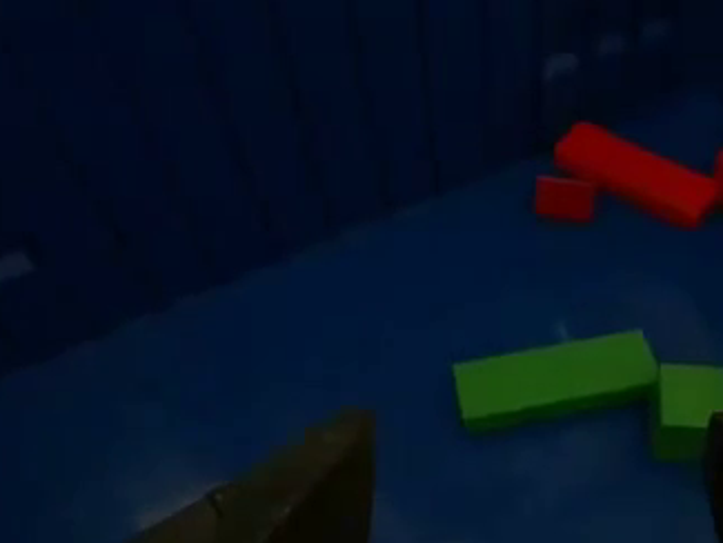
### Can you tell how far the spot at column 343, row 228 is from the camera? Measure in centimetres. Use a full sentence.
The range from the camera to the spot at column 343, row 228 is 39.5cm.

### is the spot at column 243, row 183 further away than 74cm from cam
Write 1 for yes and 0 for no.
0

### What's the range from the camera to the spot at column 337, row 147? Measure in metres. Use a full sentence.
Looking through the camera, the spot at column 337, row 147 is about 0.359m away.

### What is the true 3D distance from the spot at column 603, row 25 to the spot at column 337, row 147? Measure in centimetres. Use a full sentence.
In the real scene, the spot at column 603, row 25 and the spot at column 337, row 147 are separated by 15.7cm, point to point.

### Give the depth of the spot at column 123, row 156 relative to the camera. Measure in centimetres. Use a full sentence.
The range from the camera to the spot at column 123, row 156 is 32.3cm.

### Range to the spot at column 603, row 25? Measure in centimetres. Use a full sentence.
In this image, the depth of the spot at column 603, row 25 is roughly 37.4cm.

